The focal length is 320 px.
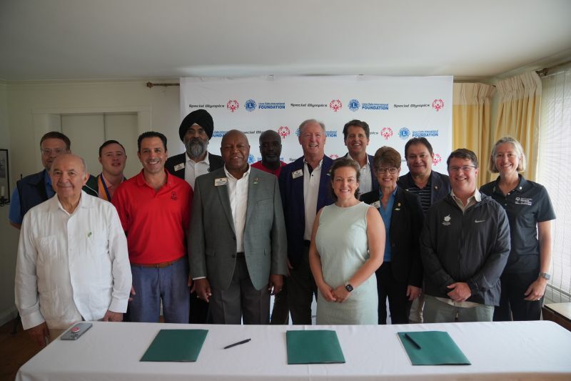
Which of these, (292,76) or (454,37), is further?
(292,76)

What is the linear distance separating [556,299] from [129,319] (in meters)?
4.15

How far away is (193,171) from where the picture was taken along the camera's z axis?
280cm

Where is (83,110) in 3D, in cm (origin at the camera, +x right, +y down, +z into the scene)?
(-267, -105, 424)

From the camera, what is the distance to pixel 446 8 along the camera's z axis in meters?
2.34

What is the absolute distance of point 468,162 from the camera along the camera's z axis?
78.5 inches

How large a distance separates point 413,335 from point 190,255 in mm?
1453

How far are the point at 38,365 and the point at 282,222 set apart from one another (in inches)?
57.7

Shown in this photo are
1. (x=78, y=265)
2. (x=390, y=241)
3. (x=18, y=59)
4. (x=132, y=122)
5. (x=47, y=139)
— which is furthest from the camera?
(x=132, y=122)

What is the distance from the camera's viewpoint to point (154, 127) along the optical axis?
14.0 feet

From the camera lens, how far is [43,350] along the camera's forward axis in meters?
1.34

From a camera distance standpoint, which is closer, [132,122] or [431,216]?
[431,216]

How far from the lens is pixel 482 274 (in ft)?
6.15

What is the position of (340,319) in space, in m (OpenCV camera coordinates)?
(0.32, 0.76, 1.88)

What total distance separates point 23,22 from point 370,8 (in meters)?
2.66

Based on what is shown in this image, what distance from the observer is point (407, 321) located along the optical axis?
232 centimetres

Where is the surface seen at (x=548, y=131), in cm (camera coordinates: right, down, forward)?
(286, -64, 349)

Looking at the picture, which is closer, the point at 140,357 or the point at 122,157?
the point at 140,357

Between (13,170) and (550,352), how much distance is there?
18.2 feet

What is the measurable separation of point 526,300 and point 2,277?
5564 millimetres

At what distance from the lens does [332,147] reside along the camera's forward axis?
13.1 feet

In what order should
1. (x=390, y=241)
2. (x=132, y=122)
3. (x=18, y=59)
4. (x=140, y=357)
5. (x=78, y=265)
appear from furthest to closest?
1. (x=132, y=122)
2. (x=18, y=59)
3. (x=390, y=241)
4. (x=78, y=265)
5. (x=140, y=357)

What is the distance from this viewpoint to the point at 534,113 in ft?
11.8
